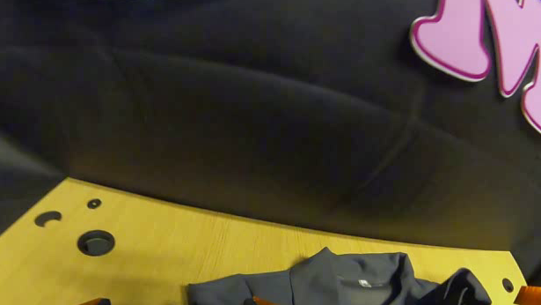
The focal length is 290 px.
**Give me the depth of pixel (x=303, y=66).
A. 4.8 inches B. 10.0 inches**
B

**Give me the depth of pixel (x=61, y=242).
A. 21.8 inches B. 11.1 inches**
B

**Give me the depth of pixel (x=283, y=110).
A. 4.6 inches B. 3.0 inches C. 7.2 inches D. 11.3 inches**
D

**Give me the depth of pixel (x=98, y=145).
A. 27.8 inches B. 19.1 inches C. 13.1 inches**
C

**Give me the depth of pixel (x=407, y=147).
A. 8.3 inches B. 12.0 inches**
B

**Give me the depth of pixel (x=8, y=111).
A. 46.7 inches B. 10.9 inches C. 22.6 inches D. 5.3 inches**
B

